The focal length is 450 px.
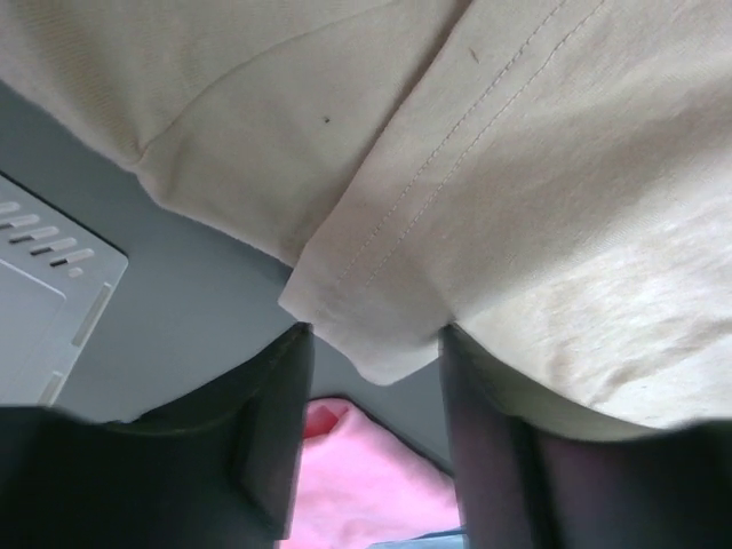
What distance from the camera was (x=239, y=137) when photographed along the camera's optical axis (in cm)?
11.4

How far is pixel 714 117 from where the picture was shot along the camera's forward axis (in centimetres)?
9.9

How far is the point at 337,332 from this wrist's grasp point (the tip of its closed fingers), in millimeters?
15

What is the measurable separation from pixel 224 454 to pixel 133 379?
0.21 metres

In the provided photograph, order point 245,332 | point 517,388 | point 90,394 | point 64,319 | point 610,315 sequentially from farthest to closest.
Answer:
point 90,394
point 245,332
point 610,315
point 64,319
point 517,388

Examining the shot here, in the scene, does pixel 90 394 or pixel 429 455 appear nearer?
pixel 90 394

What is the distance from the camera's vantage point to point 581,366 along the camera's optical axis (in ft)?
0.67

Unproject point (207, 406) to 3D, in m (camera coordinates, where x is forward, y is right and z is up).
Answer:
(0.079, -0.029, -0.023)

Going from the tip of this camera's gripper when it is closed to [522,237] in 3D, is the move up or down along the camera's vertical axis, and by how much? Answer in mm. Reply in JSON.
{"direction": "up", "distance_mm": 29}

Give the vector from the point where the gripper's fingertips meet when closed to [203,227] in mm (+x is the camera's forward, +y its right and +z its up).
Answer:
(7, -60, 36)

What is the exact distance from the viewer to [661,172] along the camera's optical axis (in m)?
0.10

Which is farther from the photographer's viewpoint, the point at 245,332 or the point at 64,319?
the point at 245,332

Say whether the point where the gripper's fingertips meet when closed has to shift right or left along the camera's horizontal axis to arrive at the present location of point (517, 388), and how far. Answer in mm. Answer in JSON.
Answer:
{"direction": "right", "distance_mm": 28}

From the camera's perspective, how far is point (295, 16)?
9.6 cm

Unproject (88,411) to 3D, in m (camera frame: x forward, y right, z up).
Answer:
(0.282, -0.181, -0.087)

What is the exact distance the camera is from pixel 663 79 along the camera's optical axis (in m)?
0.10

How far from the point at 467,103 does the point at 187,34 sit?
65mm

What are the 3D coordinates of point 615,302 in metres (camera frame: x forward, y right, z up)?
(0.175, 0.097, -0.011)

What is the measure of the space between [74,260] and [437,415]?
0.20 m

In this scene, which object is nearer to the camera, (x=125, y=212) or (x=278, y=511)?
(x=278, y=511)

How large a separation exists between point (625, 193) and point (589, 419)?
2.48 inches

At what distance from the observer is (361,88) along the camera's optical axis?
109mm

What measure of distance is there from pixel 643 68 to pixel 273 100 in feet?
0.28

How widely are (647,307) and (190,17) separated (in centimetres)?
18.3

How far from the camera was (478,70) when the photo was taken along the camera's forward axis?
0.330 feet

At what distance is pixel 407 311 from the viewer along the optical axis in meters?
0.14

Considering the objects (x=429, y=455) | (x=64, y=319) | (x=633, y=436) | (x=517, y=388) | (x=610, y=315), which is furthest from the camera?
(x=429, y=455)
